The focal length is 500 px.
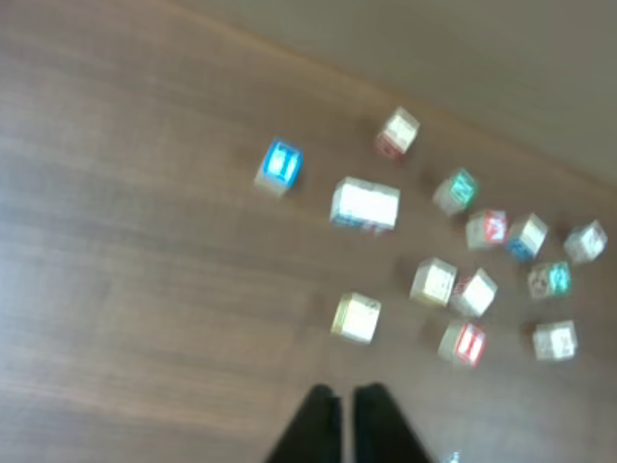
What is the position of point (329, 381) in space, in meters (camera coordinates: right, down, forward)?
(0.020, 0.136, 0.446)

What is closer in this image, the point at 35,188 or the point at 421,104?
the point at 35,188

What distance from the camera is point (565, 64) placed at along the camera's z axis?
1.485 ft

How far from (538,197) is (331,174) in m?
0.268

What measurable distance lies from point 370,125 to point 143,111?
222 mm

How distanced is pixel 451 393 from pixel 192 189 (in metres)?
0.316

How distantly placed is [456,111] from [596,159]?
19.7 centimetres

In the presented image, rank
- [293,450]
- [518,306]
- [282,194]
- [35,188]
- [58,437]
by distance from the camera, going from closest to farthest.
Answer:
[293,450] < [58,437] < [35,188] < [282,194] < [518,306]

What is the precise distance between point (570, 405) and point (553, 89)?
0.346 m

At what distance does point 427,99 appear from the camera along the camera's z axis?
55.2 cm

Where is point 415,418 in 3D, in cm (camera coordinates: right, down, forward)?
(1.7, 2.9, 7.5)

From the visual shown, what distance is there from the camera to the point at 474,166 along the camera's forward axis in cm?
55.4

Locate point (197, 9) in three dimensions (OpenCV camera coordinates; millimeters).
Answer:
(-106, -213, 487)

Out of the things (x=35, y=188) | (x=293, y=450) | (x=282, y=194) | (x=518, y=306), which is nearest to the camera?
(x=293, y=450)

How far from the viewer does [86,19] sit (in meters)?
0.452

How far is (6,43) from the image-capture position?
428mm

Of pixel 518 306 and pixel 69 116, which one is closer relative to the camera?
pixel 69 116

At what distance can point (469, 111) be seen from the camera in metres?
0.557

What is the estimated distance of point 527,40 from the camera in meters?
0.436

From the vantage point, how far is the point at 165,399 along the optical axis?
0.403 meters

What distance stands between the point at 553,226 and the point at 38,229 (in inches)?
21.00

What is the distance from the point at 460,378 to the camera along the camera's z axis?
1.599 feet

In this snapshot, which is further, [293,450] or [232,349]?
[232,349]
